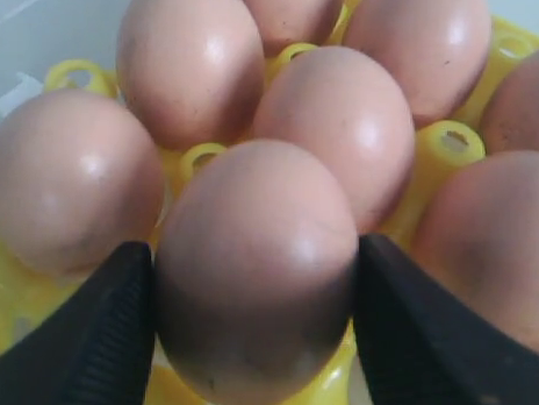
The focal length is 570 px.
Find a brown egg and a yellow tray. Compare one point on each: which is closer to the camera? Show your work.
Brown egg: pixel (256, 233), depth: about 9.4 cm
Yellow tray: pixel (430, 173), depth: about 14.8 cm
Depths: 9.4 < 14.8
Closer to the camera: brown egg
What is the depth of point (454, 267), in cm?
12.4
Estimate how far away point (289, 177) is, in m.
0.100
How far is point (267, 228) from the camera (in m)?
0.094
